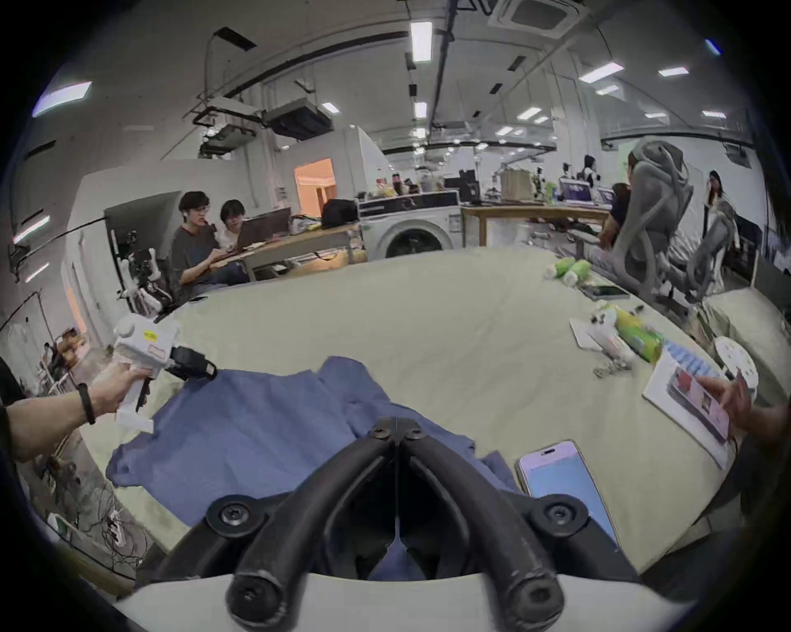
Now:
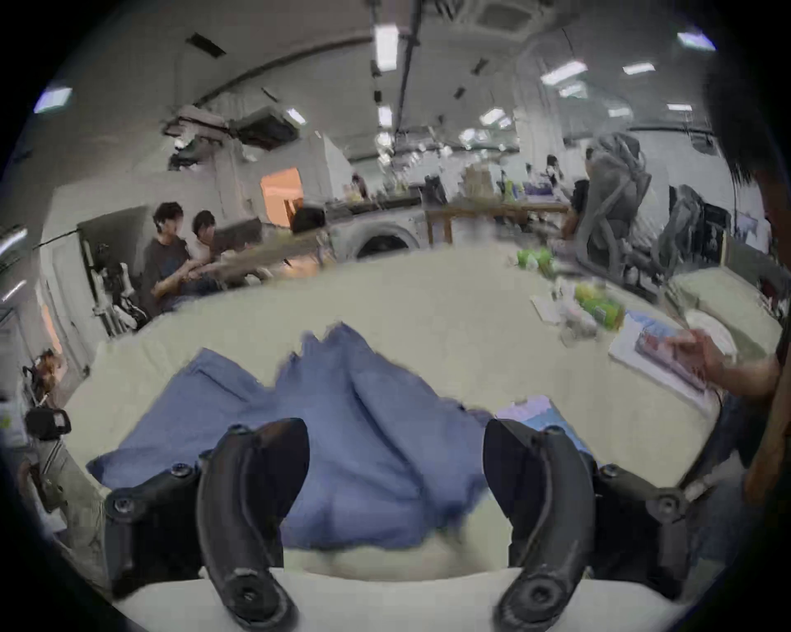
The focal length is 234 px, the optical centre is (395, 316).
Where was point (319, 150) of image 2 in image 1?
[353, 142]
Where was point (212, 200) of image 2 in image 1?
[244, 188]
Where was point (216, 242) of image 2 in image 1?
[244, 232]
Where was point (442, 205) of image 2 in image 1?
[477, 202]
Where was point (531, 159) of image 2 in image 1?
[568, 158]
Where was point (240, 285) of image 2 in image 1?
[267, 276]
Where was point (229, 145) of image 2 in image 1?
[262, 135]
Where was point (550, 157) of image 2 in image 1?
[588, 157]
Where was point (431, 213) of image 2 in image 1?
[466, 211]
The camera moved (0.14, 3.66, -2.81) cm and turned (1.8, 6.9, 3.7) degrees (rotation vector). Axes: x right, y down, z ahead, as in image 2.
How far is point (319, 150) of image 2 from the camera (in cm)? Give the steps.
In image 1: (353, 142)
Lens distortion: too large to triangulate
Depth ≈ 478.7 cm
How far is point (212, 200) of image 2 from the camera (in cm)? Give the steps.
In image 1: (244, 188)
Lens distortion: too large to triangulate
Depth ≈ 420.3 cm
